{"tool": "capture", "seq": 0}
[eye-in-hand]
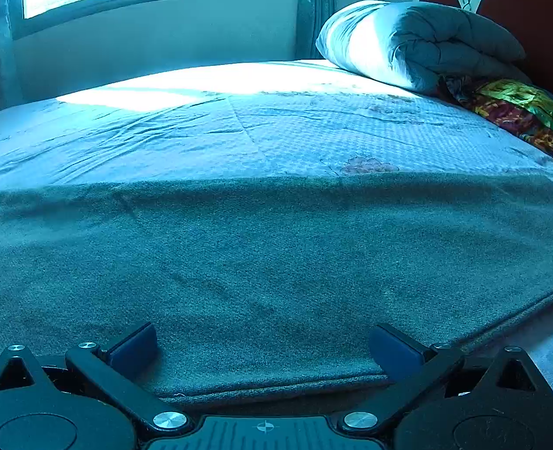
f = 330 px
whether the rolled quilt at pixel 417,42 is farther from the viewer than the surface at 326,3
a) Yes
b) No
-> b)
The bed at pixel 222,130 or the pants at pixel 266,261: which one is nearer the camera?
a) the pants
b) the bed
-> a)
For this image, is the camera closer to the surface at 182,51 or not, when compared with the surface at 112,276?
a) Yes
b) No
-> b)
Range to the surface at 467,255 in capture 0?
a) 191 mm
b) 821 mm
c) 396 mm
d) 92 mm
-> a)
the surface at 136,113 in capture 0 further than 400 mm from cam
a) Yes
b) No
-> a)
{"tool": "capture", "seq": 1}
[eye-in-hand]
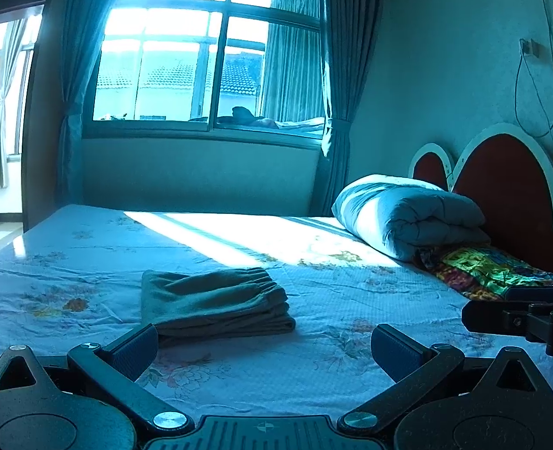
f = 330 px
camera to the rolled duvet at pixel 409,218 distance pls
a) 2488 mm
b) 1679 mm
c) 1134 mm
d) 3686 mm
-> c)
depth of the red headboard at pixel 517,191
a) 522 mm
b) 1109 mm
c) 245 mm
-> b)
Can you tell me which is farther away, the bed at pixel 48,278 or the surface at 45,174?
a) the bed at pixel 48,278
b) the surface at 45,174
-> b)
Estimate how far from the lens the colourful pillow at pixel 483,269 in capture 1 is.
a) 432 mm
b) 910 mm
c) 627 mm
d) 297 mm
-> b)
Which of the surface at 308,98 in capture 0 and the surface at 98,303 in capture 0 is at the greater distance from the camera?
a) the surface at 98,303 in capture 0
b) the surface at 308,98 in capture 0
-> b)
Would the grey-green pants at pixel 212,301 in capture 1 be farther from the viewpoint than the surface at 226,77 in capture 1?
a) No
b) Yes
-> a)
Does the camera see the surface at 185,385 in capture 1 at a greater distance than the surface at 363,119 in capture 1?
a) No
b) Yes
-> a)
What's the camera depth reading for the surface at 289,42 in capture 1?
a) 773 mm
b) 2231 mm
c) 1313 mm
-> b)
